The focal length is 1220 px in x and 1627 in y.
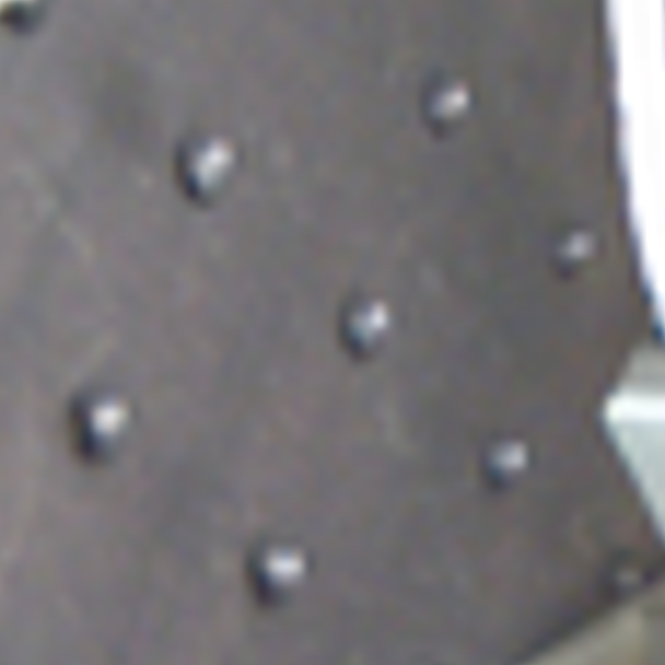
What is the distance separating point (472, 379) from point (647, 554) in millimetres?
36

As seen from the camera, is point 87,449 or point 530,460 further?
point 530,460

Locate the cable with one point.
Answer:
[635,122]

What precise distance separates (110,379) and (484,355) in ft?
0.161

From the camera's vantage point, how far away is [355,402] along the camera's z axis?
0.139m

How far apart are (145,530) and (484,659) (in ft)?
0.154

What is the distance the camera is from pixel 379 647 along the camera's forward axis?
0.140m

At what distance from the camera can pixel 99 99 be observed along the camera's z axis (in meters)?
0.124

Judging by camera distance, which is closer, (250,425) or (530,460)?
(250,425)

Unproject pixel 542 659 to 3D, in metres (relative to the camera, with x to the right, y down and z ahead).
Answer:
(0.027, 0.031, 0.152)

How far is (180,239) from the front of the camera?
0.128 meters

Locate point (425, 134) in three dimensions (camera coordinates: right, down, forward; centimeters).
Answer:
(1.1, -1.8, 14.7)

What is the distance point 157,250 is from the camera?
12.7 centimetres

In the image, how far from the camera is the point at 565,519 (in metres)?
0.156

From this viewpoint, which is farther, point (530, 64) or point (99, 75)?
point (530, 64)

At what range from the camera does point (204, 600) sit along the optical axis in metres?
0.128

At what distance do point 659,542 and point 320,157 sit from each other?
0.216 ft

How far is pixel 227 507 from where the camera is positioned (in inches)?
5.11
